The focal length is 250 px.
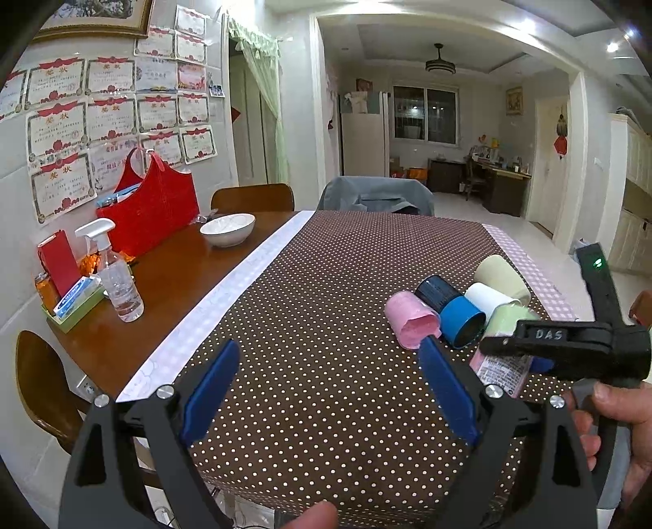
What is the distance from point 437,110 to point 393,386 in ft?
17.35

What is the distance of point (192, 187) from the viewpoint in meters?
0.90

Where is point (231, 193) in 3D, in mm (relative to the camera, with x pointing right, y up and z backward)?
(-460, 378, -1104)

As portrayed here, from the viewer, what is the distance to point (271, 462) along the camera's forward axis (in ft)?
0.64

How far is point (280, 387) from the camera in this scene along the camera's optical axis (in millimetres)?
284

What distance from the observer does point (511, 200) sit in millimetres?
3094

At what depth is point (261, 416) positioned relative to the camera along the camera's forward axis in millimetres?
246

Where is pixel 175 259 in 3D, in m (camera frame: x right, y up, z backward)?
(-0.435, 0.038, -0.627)

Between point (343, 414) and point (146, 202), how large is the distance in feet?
2.81

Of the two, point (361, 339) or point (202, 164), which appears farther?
point (202, 164)

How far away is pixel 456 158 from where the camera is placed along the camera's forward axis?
418.4 centimetres

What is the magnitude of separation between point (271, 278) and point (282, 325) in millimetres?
151

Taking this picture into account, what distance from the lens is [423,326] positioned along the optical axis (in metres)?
0.32

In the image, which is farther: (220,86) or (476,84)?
(476,84)

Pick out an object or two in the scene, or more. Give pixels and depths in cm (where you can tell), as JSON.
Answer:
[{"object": "red bag", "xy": [153, 209], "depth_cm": 70.5}, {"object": "white bowl", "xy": [227, 229]}, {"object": "cream cup", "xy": [503, 276], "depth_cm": 35.6}, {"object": "white cup", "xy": [491, 300], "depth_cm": 32.0}, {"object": "small box tray", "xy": [75, 302]}, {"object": "spray bottle", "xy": [116, 280], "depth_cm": 36.3}]

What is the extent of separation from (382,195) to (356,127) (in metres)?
2.99

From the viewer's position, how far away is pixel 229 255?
2.025 feet

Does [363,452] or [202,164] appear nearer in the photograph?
[363,452]
